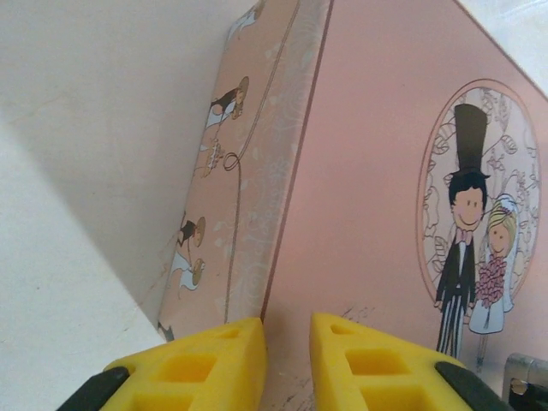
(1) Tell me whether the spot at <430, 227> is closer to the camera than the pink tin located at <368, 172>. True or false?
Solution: false
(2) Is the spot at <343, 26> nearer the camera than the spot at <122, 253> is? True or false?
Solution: true
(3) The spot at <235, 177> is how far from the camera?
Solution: 12.1 cm
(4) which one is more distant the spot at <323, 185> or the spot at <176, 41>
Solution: the spot at <176, 41>
